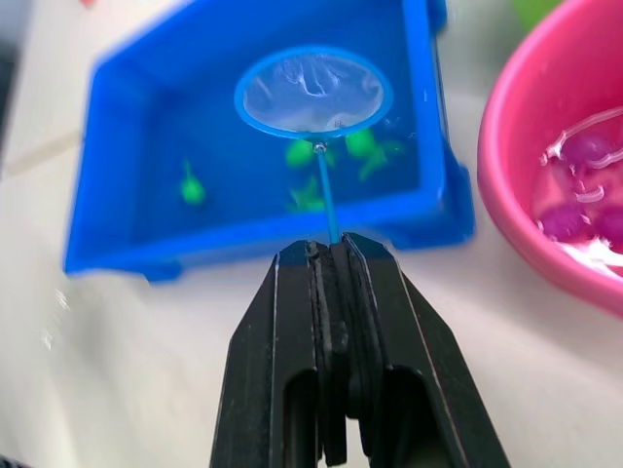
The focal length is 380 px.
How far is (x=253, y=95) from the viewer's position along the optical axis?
197 mm

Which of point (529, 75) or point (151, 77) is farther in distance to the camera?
point (151, 77)

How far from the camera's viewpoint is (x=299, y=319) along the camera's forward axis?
62 mm

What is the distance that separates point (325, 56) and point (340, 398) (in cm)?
17.6

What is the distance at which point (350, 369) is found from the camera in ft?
0.202

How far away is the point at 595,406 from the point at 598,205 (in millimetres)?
90

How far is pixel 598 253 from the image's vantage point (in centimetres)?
17.1

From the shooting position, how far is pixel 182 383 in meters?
0.298

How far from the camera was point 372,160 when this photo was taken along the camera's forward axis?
229 mm

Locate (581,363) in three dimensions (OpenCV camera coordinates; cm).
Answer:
(12.2, 6.0, 17.1)

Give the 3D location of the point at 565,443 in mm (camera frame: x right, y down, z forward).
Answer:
(113, 95, 168)

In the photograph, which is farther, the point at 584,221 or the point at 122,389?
the point at 122,389

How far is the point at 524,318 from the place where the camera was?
18.5cm

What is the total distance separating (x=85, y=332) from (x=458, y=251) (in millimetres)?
377

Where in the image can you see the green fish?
[302, 154]

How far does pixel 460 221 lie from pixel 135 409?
303 mm

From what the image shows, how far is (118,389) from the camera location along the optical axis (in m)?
0.340

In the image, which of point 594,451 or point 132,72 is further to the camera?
point 132,72
